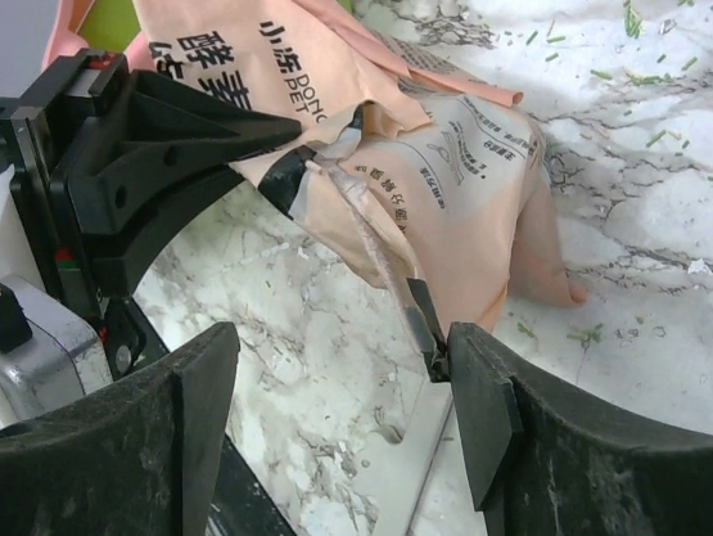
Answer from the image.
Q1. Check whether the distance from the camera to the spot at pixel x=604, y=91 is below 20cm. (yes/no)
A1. No.

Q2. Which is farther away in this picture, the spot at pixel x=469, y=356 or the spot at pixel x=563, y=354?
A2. The spot at pixel x=563, y=354.

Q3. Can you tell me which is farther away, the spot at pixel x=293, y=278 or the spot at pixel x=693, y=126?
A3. The spot at pixel x=293, y=278.

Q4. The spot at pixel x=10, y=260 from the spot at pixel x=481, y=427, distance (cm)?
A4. 14.1cm.

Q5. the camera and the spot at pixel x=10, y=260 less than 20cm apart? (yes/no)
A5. Yes.

